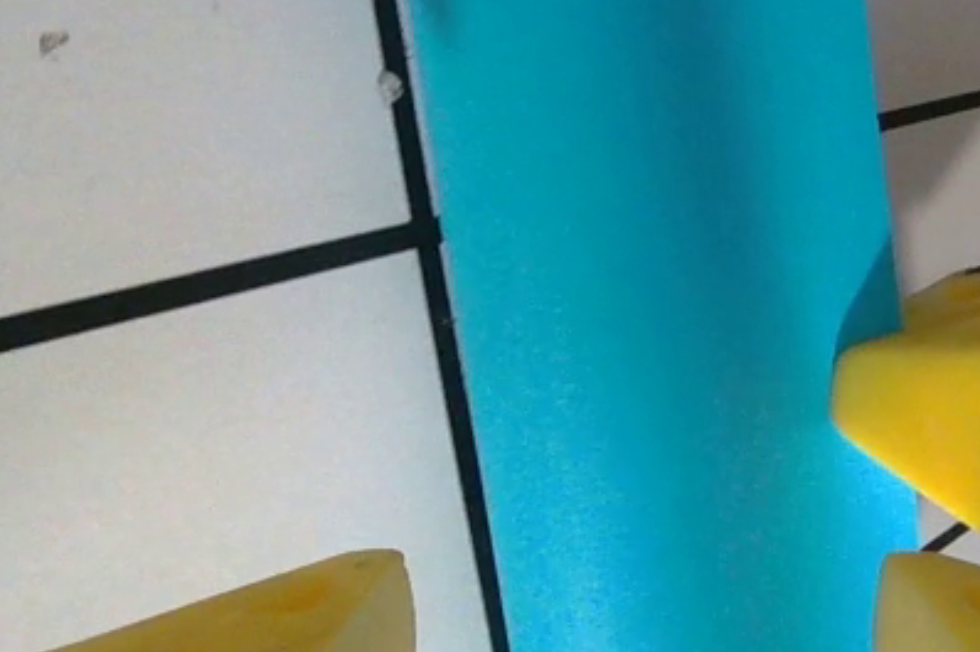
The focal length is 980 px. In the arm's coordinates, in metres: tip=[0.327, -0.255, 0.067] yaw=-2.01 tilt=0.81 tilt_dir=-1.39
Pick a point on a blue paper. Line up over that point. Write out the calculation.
Blue paper: at (648, 478)
Going straight down, the gripper lands at: (374, 478)
Error right in the picture ≈ 0.035 m
Error up in the picture ≈ -0.002 m
Picture right, in the arm's axes = (cos(yaw), sin(yaw)) = (cos(-2.01), sin(-2.01)) = (-0.425, -0.905)
Picture up, in the arm's axes = (-sin(yaw), cos(yaw)) = (0.905, -0.425)
Move = error right · picture right + error up · picture up = 0.035 · (-0.425, -0.905) + (-0.002) · (0.905, -0.425) = (-0.017, -0.031) m
New position = tip + move = (0.327, -0.255) + (-0.017, -0.031) = (0.310, -0.286) m
Distance to move = √((-0.017)² + (-0.031)²) = 0.035 m
Already lined up (within 0.02 m)? 0.035 ≥ 0.02, so no
